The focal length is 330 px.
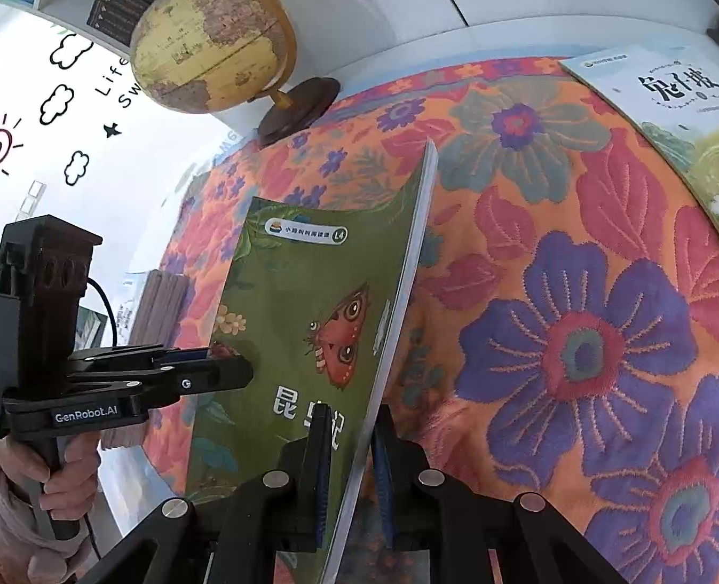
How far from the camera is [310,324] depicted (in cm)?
17.0

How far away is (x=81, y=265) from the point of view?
0.609ft

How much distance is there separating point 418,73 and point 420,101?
0.226ft

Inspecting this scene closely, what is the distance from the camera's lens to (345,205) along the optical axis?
0.242m

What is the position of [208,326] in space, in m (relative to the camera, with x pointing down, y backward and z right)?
(0.031, -0.293, -0.145)

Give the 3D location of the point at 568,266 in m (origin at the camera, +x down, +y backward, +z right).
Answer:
(-0.015, -0.133, 0.099)

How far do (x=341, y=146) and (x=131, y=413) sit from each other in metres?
0.264

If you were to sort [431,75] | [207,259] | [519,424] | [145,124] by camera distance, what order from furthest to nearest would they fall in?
[145,124] > [207,259] > [431,75] > [519,424]

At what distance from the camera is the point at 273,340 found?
183mm

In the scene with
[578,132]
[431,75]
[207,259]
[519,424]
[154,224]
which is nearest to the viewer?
[519,424]

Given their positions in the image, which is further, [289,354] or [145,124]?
[145,124]

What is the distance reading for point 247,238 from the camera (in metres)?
0.211

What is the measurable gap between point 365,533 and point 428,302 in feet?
0.415

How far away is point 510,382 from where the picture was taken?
0.131 meters

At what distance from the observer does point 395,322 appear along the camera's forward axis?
120 millimetres

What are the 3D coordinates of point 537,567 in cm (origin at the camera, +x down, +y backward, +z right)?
(5.3, -4.1, 3.7)

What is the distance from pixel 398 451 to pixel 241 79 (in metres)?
0.364

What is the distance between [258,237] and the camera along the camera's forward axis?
0.679 feet

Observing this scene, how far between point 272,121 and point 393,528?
1.486 ft

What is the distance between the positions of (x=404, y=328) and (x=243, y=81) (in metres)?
0.312

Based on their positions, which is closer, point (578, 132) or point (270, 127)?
point (578, 132)

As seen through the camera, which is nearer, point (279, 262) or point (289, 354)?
point (289, 354)

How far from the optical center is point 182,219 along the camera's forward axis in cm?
47.0
